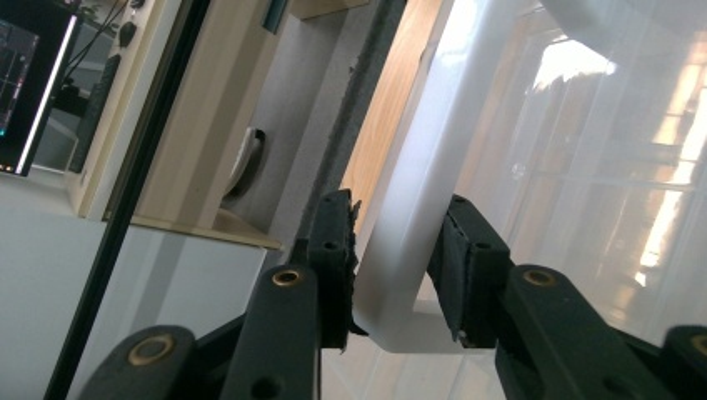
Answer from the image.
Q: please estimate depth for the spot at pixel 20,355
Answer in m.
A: 1.05
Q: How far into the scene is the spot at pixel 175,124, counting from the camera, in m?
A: 1.21
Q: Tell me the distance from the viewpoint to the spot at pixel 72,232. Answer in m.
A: 1.06
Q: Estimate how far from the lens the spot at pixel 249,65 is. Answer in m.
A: 1.33
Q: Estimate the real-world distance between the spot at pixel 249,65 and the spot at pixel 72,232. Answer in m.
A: 0.79
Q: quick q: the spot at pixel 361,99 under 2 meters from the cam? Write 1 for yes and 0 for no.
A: 1
